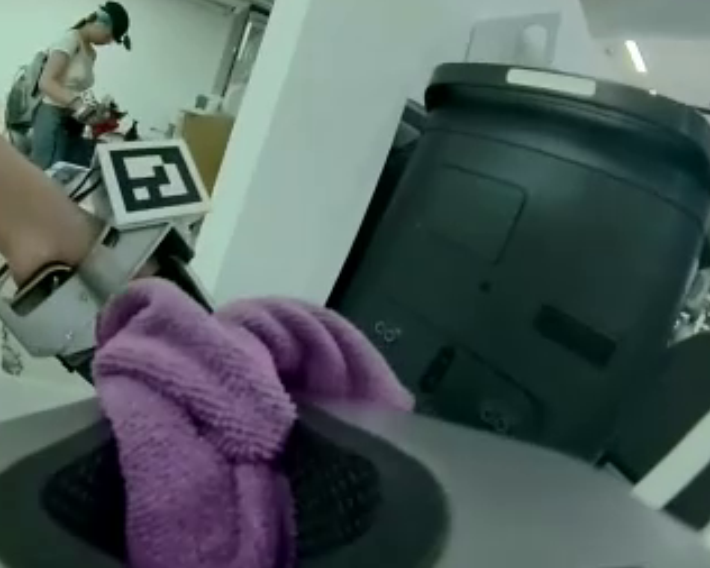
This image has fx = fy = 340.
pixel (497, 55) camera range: 154.5 centimeters
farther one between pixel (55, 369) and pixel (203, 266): pixel (55, 369)
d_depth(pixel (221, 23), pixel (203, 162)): 118.5 centimeters
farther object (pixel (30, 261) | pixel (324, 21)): pixel (324, 21)
